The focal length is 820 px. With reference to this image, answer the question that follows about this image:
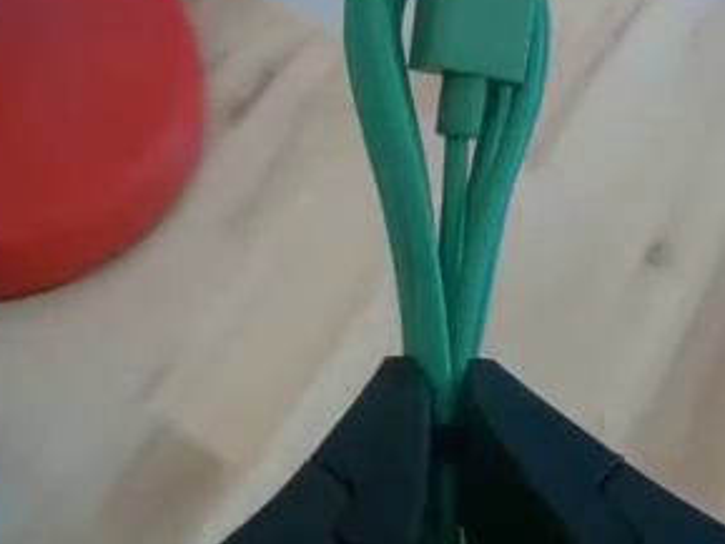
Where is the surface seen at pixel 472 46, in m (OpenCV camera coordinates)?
(0.014, -0.028, 0.100)

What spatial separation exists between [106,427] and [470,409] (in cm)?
17.7

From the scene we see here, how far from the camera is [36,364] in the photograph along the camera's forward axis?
0.247m

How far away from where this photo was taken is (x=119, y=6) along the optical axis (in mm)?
280

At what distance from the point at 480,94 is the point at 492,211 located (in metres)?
0.015

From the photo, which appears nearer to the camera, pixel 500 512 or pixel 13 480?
pixel 500 512

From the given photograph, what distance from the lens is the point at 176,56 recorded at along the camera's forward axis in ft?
0.903

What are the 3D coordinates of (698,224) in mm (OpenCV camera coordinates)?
(126, -18, 304)

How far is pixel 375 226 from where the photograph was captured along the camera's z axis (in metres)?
0.283

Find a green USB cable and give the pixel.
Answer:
(457, 126)

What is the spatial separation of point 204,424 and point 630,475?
189 mm

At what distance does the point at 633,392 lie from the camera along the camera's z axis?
27.0 cm

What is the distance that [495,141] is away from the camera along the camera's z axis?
0.103 metres

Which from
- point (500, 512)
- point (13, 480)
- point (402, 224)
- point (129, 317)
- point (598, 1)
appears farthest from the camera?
point (598, 1)

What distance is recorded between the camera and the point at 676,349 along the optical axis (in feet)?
0.916

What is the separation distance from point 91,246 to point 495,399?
0.629ft

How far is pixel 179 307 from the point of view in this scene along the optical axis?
26.1cm

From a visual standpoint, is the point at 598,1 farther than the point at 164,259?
Yes
